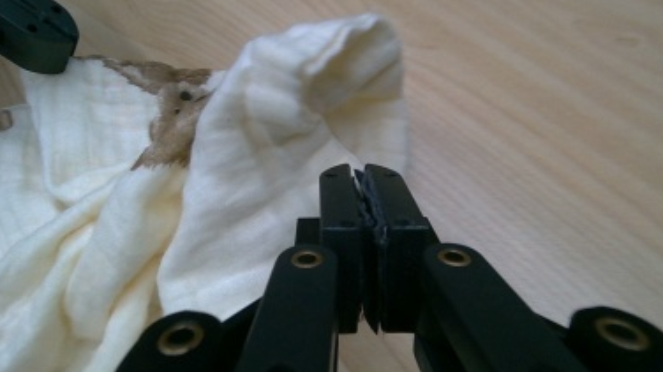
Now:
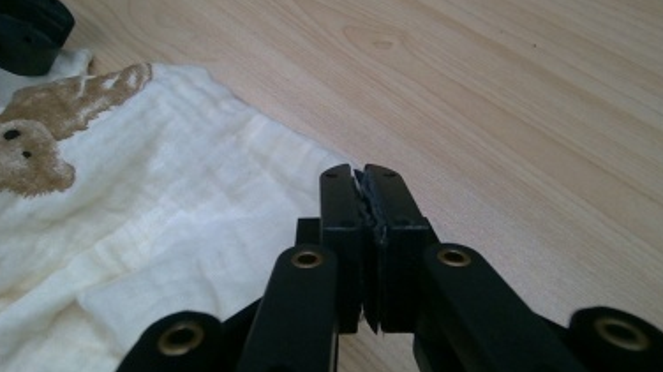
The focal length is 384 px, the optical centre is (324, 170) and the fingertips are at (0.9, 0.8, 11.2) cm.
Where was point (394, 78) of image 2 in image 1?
[648, 79]
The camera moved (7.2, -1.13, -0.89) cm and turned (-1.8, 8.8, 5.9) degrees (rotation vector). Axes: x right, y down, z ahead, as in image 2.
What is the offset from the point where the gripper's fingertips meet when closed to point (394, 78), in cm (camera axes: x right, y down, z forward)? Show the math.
Match in image 1: (648, 79)
Lens distortion: small
With the camera's turn undone = (648, 79) rotated by (1.8, -8.8, -5.9) degrees = (550, 49)
Shift in x = 550 - 394 = 156 px
Pixels from centre = 550 - 324 = 226 px
Depth = (focal length · move right - pixels from centre · move ahead) / shift = (384 · 7.2 - 226 · (-0.89)) / 156 = (2764.8 - (-201.14)) / 156 = 2965.94 / 156 = 19.0 cm
Right of the camera = (x - centre x) · depth / focal length = (394 - 324) · 19.0 / 384 = 3.5 cm
Down from the camera = (y - centre y) · depth / focal length = (78 - 170) · 19.0 / 384 = -4.6 cm
From the fingertips = (right, down, depth) - fingertips = (3.5, -4.6, 19.0) - (0.9, 0.8, 11.2) = (2.6, -5.4, 7.8) cm
Would the fingertips close on that exact spot? no
